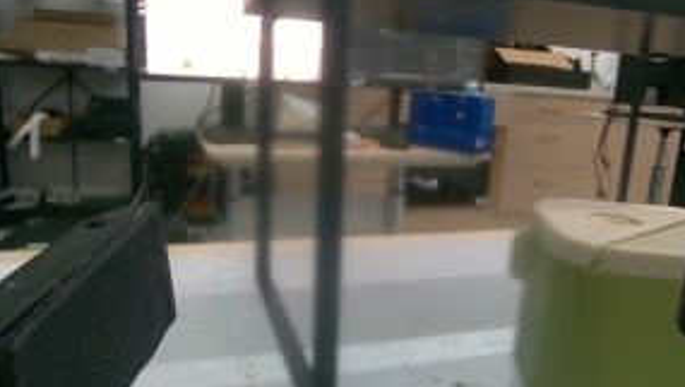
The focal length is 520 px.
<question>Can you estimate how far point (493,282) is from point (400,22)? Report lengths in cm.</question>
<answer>23 cm</answer>
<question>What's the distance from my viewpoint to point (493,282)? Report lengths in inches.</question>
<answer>17 in</answer>
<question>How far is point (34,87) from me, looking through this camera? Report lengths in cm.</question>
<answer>282 cm</answer>
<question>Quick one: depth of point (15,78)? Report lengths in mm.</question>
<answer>2790 mm</answer>
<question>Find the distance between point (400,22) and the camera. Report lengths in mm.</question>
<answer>361 mm</answer>
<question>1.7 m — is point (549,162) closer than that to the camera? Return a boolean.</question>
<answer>false</answer>
